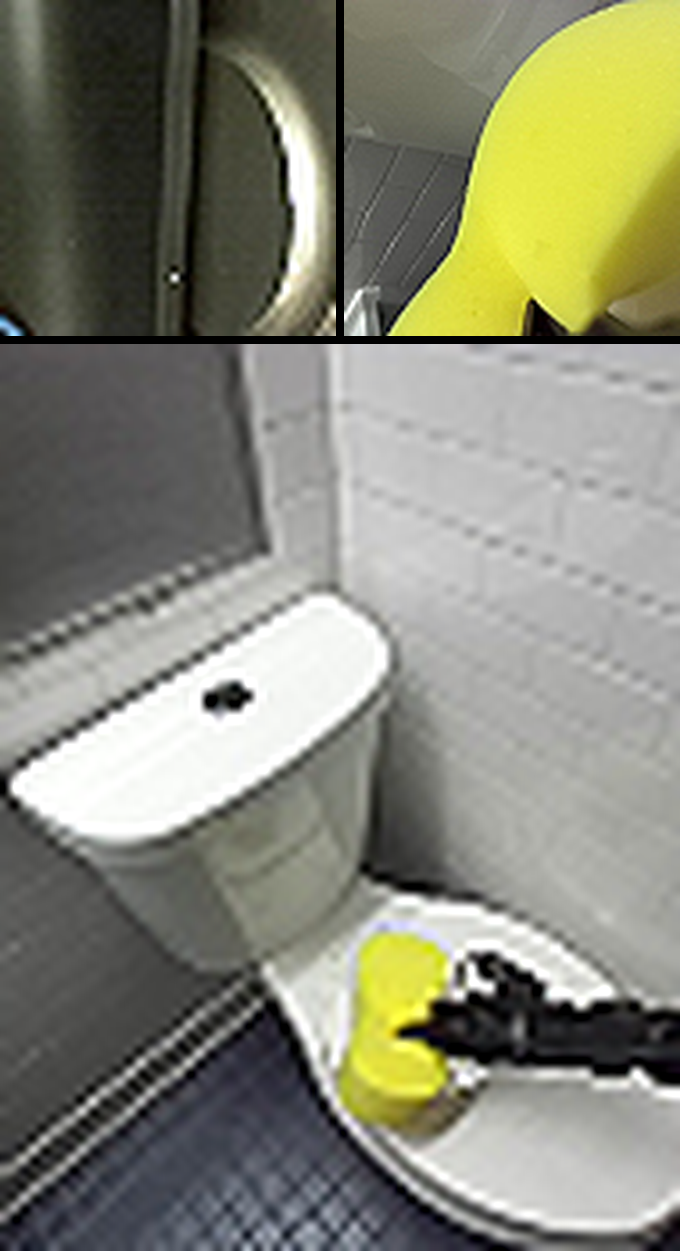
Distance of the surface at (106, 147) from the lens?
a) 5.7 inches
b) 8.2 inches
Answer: b
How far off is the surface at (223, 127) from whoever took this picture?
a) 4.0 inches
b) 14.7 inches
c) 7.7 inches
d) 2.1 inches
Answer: c
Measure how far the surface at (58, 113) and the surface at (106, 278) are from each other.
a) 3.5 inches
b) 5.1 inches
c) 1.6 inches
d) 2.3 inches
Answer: d
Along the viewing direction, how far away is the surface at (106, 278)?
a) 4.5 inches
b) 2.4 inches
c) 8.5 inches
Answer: c
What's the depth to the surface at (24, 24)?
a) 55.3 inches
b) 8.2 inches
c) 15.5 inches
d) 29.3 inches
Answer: b
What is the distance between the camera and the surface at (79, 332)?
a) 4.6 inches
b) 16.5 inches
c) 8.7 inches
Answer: c
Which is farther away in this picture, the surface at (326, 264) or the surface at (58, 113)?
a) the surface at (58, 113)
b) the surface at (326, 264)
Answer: a
